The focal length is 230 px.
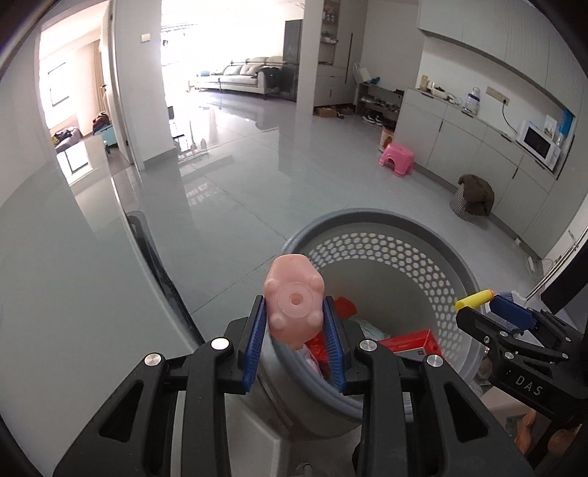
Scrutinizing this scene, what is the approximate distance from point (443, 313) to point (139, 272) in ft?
1.26

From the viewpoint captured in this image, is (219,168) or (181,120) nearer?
(219,168)

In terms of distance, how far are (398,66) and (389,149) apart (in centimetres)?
215.4

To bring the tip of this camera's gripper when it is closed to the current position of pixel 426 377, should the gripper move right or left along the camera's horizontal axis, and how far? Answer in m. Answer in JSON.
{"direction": "right", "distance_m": 0.044}

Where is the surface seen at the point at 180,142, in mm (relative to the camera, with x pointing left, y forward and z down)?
(1328, 2198, -1201)

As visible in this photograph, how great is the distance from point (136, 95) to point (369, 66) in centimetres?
353.9

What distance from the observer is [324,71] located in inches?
102.35

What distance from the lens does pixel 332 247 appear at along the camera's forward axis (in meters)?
0.31

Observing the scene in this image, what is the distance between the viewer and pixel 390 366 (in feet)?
0.21

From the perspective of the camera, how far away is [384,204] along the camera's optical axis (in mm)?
1559

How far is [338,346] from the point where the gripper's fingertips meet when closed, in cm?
5.4

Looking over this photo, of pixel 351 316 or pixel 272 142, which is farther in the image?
pixel 272 142

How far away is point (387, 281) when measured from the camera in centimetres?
35.0

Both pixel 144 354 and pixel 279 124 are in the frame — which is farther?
pixel 279 124

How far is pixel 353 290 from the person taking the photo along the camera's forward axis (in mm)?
377

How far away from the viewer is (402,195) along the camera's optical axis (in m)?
1.68

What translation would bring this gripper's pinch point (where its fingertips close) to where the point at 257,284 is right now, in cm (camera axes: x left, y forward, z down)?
(17.6, 92.7, 15.0)

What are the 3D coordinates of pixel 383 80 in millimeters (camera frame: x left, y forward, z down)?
(-1481, 2794, -2762)

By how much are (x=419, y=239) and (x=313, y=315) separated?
25.3 centimetres

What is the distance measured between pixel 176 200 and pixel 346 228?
4.970 ft

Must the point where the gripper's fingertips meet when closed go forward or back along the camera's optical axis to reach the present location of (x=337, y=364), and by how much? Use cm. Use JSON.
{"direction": "back", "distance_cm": 5.7}

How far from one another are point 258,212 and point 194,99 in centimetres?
445.4

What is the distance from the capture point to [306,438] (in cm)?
30.5

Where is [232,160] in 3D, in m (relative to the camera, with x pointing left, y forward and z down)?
(0.557, 1.879, -0.767)

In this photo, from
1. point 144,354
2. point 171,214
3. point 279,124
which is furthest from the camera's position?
point 279,124

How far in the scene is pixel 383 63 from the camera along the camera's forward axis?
257.8 centimetres

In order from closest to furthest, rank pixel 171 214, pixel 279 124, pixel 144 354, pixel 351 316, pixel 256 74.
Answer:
pixel 144 354
pixel 351 316
pixel 171 214
pixel 279 124
pixel 256 74
